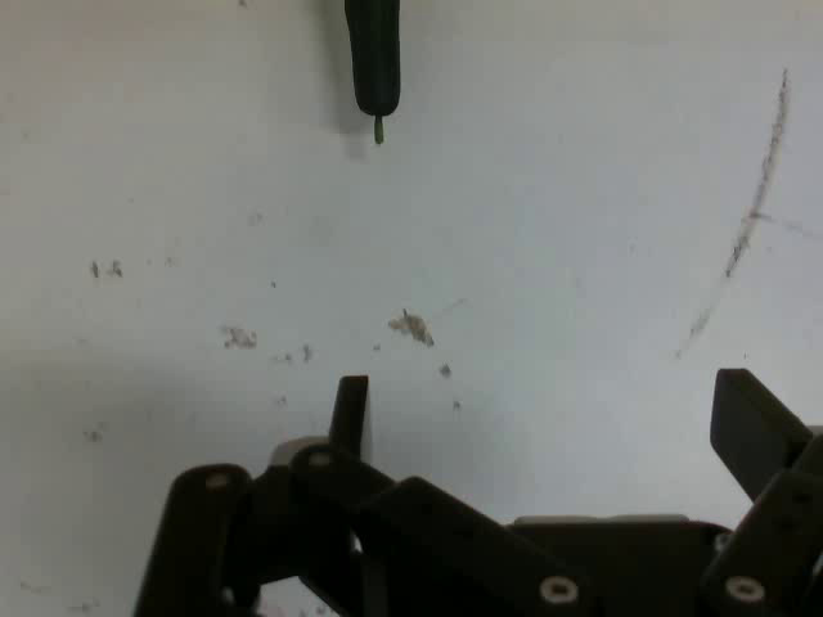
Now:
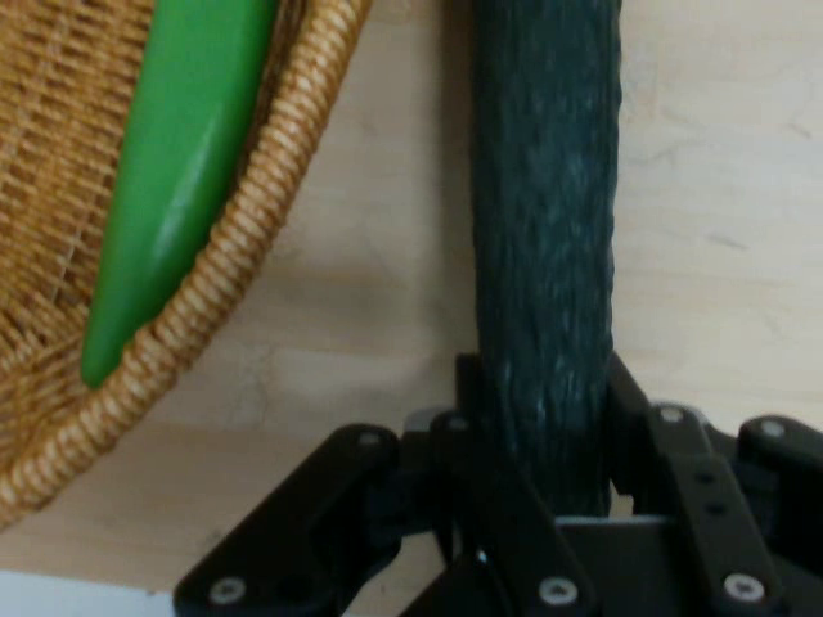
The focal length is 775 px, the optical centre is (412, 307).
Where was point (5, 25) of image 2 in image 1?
out of view
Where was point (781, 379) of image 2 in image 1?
out of view
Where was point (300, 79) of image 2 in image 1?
out of view
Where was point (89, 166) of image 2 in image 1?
out of view
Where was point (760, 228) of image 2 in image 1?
out of view
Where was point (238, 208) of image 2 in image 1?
out of view
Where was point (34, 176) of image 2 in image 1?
out of view
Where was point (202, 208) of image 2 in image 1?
out of view
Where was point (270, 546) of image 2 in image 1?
on the gripper
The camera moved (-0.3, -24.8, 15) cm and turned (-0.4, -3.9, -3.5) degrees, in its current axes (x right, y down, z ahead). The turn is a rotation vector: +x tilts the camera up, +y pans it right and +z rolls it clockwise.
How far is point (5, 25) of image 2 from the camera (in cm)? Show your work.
Same point in image 1: out of view, so can't triangulate
Estimated depth ≈ 23.0 cm
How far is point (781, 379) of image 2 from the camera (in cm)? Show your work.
Same point in image 1: out of view, so can't triangulate
Estimated depth ≈ 21.4 cm
